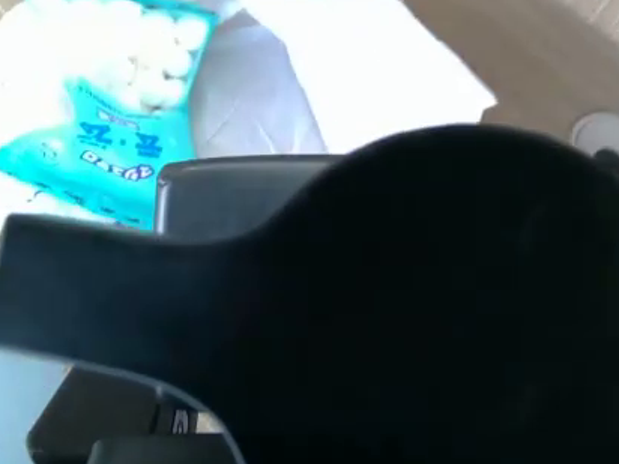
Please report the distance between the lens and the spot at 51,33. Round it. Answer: 31cm
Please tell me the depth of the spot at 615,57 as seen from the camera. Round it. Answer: 36cm
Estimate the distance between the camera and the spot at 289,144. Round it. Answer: 37cm
